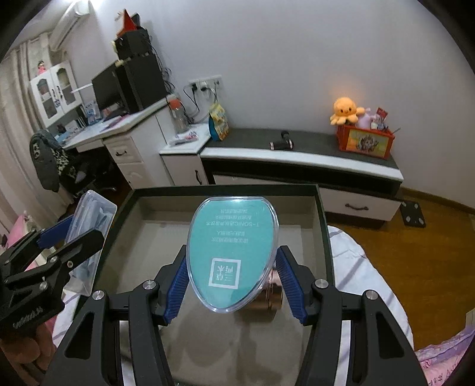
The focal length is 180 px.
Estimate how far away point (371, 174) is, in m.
0.712
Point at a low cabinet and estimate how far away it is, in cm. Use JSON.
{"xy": [297, 154], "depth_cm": 87.1}
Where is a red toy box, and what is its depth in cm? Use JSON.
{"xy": [367, 139], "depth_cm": 73.9}
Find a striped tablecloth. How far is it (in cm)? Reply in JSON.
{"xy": [356, 267], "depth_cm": 17.5}
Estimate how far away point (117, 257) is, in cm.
21.8
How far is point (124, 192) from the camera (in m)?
1.577
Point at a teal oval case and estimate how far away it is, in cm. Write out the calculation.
Position in the image: (233, 252)
Endpoints: (185, 252), (276, 256)
Size in pixels = √((276 − 185)² + (256 − 252)²) = 91 px
True size ≈ 4.7 cm
Distance from the camera = focal length × true size / size in pixels = 180 × 4.7 / 91 = 9.3 cm
